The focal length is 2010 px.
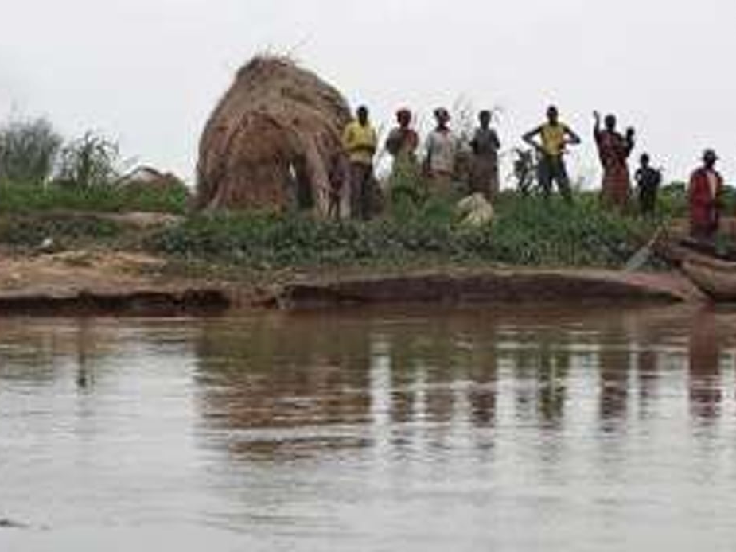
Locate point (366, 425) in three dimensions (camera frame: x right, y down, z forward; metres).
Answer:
(-0.01, 0.79, 10.72)

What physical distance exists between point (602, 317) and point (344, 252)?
5.19m

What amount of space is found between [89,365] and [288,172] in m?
15.4

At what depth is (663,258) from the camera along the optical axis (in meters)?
26.7

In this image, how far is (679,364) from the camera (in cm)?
1477

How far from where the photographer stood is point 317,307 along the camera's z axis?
22.9 m

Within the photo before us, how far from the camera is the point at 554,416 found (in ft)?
36.7

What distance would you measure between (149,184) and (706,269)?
11138 millimetres

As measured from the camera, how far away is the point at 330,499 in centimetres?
813

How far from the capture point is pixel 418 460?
9341mm

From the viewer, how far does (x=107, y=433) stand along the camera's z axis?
34.4 ft

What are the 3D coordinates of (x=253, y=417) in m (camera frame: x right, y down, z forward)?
(-0.63, 0.78, 11.04)

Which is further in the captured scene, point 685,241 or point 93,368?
point 685,241

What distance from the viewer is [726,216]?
2907cm

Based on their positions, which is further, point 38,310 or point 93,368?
point 38,310

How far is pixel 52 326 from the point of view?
19290 millimetres

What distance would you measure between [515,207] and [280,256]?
4.90 meters

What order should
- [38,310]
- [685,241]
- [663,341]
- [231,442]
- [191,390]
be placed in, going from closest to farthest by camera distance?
[231,442] → [191,390] → [663,341] → [38,310] → [685,241]

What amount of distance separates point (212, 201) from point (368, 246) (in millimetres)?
5139

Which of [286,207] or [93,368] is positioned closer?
[93,368]

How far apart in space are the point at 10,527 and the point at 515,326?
39.4 feet

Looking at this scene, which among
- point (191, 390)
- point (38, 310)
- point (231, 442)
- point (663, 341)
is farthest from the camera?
point (38, 310)

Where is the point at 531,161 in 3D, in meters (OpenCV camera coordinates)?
(2.59, -1.81, 31.77)
